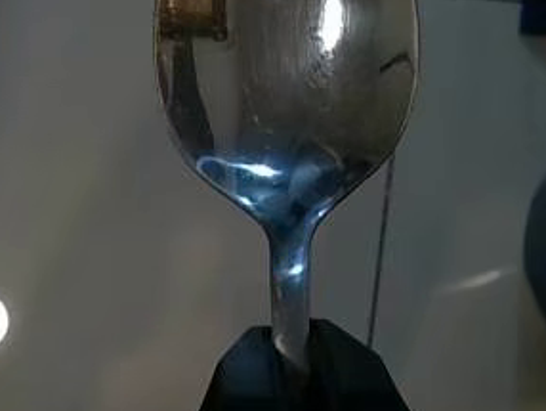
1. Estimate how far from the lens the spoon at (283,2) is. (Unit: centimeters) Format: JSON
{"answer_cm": 11.5}
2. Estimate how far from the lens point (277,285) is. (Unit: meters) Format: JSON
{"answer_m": 0.106}
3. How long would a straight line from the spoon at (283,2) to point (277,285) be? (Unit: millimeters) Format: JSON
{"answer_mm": 41}
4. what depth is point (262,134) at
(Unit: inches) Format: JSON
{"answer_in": 4.5}
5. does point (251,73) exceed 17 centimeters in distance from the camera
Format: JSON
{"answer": false}
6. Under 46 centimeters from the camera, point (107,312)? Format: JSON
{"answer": false}
